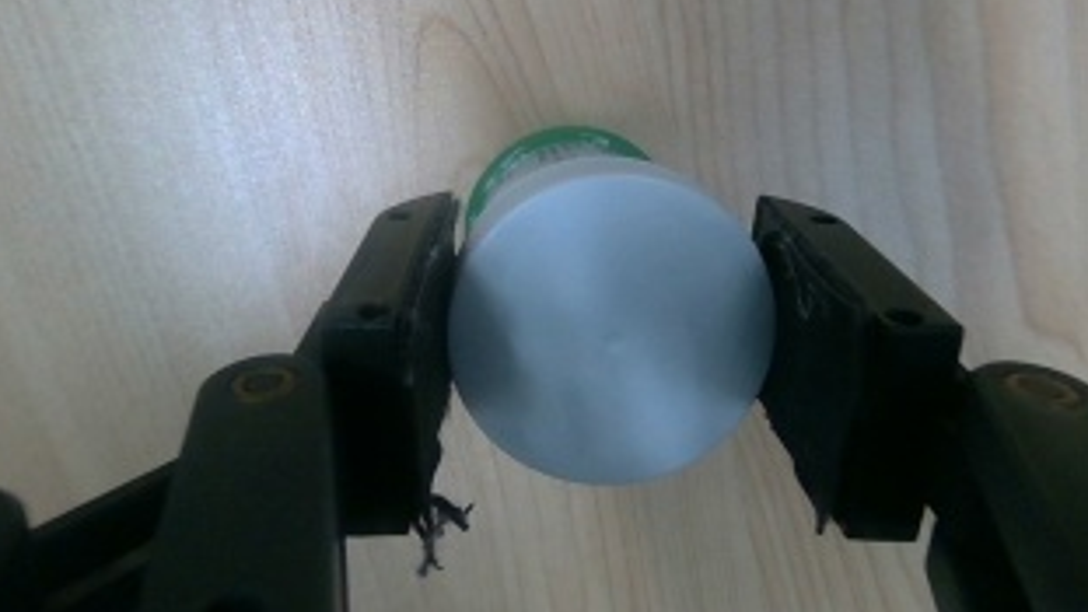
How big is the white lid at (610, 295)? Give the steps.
True size ≈ 3.8 cm
Endpoints: (610, 159), (610, 480)
Size in the image = 480 - 159 = 321 px
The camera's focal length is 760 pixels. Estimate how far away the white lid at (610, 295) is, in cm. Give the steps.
Distance from the camera = focal length × true size / size in the image = 760 × 3.8 / 321 = 9.0 cm
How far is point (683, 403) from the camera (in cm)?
8.9
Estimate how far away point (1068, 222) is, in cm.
17.4
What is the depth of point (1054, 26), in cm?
16.2
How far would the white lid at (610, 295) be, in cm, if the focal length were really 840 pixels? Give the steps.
Distance from the camera = focal length × true size / size in the image = 840 × 3.8 / 321 = 9.9 cm
